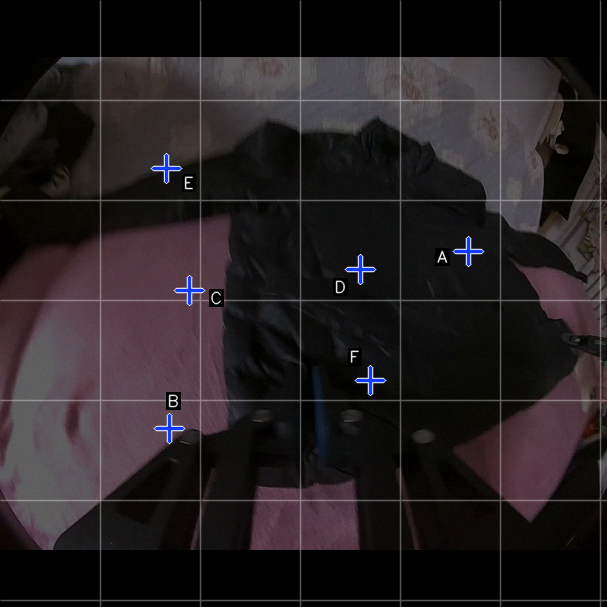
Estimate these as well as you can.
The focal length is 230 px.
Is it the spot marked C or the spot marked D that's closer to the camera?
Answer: The spot marked C.
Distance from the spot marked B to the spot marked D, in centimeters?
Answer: Around 22.8 cm.
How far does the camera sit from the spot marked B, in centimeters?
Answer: Around 12.8 cm.
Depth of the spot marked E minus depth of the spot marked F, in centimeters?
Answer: Around 17.3 cm.
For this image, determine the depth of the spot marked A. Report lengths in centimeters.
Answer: Around 31.3 cm.
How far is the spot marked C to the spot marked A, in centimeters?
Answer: Around 40.9 cm.
